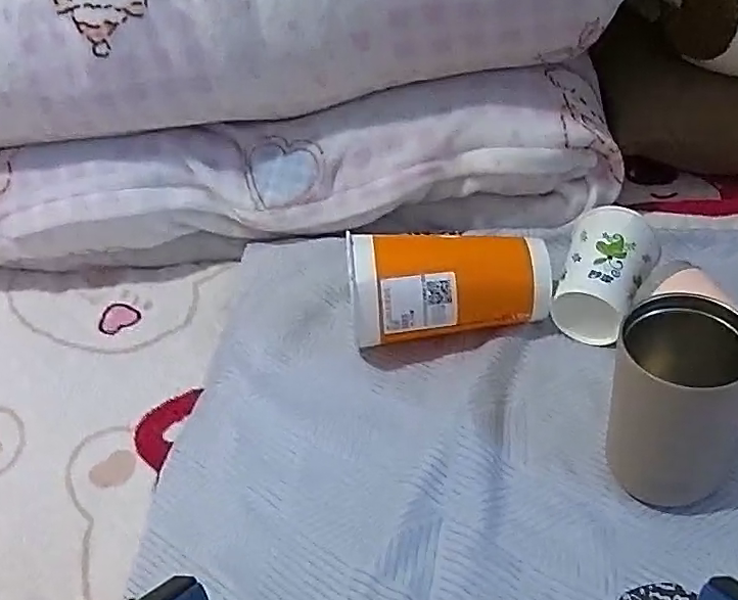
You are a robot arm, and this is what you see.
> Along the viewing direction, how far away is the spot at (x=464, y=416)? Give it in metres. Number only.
0.476
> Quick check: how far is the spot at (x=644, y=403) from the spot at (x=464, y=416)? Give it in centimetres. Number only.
14.0
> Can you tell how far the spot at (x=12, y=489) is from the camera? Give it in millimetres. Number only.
500
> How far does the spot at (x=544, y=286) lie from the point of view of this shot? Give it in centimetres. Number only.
51.0
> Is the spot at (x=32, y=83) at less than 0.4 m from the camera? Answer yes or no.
No
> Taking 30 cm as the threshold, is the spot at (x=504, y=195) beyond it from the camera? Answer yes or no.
Yes
